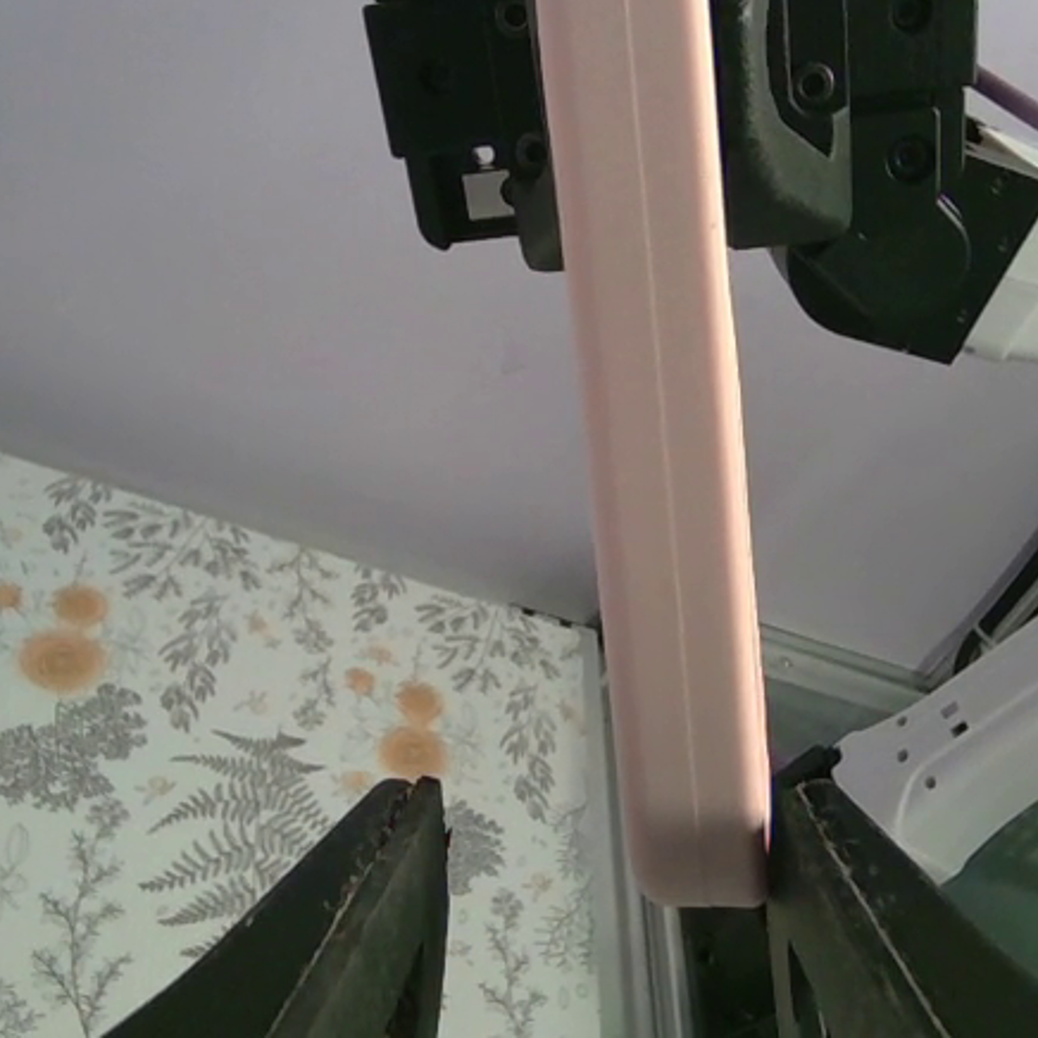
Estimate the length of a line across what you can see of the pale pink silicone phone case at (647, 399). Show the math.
Physical span ≈ 1.2 cm
Edges: (585, 404), (739, 392)
Span in the image = √((739 − 585)² + (404 − 392)²) = 154 px
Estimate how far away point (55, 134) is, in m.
0.597
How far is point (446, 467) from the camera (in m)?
0.737
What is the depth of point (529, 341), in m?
0.688
